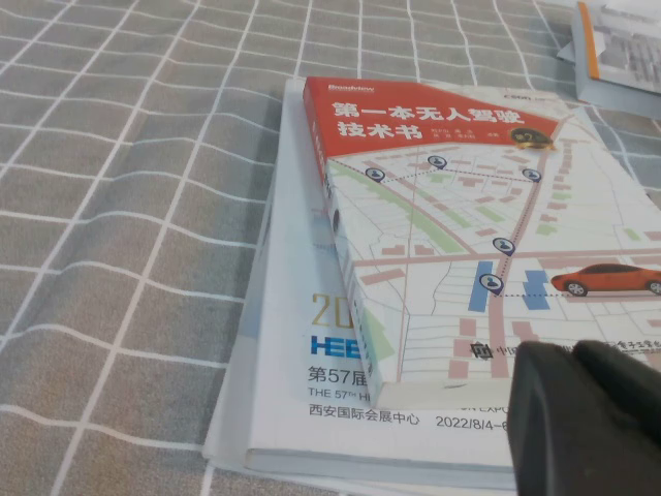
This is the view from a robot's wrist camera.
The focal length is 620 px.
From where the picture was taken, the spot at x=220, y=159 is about 36.7 centimeters away.
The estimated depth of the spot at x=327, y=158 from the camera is 32.8 centimeters.
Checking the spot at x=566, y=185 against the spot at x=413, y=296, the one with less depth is the spot at x=413, y=296.
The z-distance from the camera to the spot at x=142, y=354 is 25.6 centimeters.
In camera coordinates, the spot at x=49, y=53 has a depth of 45.1 centimeters.
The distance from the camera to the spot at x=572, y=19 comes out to 60.9 centimeters.
